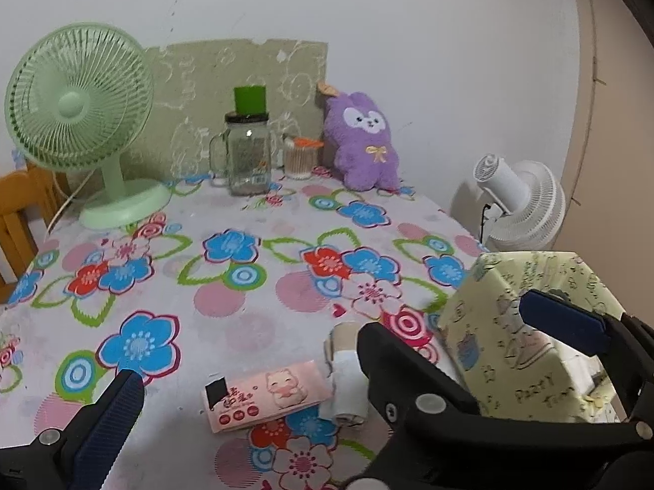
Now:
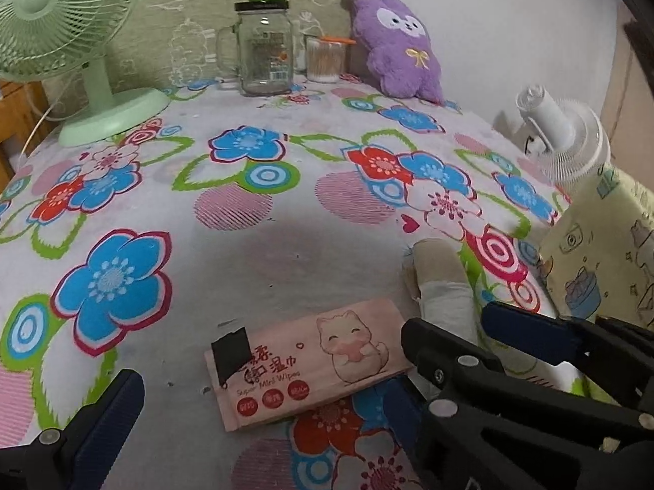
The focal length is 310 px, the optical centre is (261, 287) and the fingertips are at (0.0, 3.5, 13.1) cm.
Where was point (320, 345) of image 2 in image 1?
[267, 387]
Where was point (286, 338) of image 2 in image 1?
[248, 383]
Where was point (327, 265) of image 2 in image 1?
[278, 341]
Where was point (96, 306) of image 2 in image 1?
[130, 362]
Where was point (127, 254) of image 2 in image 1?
[149, 329]
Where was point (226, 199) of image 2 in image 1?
[214, 294]
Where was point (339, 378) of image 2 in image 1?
[276, 405]
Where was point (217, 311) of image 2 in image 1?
[209, 369]
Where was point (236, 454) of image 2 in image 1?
[218, 446]
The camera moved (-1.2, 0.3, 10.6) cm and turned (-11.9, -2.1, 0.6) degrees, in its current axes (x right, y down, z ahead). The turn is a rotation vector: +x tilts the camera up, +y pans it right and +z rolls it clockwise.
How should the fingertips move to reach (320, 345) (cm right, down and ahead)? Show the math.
Match in image 1: (267, 387)
Lens distortion: small
With the camera's turn undone = (267, 387) rotated by (11.9, 2.1, -0.6) degrees = (279, 319)
Shift in x = 279 - 320 = -41 px
Pixels from centre = 279 - 261 = 18 px
Depth = (focal length * move right - pixels from centre * move ahead) / shift = (310 * (-1.2) - 18 * 10.6) / (-41) = (-372 - 190.8) / (-41) = -562.8 / (-41) = 13.7 cm
Right of the camera = (x - centre x) * depth / focal length = (320 - 261) * 13.7 / 310 = 2.6 cm
Down from the camera = (y - centre y) * depth / focal length = (345 - 287) * 13.7 / 310 = 2.6 cm
From the fingertips = (right, down, depth) - fingertips = (2.6, 2.6, 13.7) - (0.0, 3.5, 13.1) = (2.6, -0.9, 0.6) cm
Between the fingers? maybe
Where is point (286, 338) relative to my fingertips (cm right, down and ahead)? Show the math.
Match in image 1: (248, 383)
Lens distortion: small
With the camera's turn undone = (248, 383) rotated by (11.9, 2.1, -0.6) degrees = (260, 316)
Shift in x = 260 - 286 = -26 px
Pixels from centre = 260 - 261 = -1 px
Depth = (focal length * move right - pixels from centre * move ahead) / shift = (310 * (-1.2) - (-1) * 10.6) / (-26) = (-372 - (-10.6)) / (-26) = -361.4 / (-26) = 13.9 cm
Right of the camera = (x - centre x) * depth / focal length = (286 - 261) * 13.9 / 310 = 1.1 cm
Down from the camera = (y - centre y) * depth / focal length = (338 - 287) * 13.9 / 310 = 2.3 cm
From the fingertips = (right, down, depth) - fingertips = (1.1, 2.3, 13.9) - (0.0, 3.5, 13.1) = (1.1, -1.2, 0.8) cm
Between the fingers? maybe
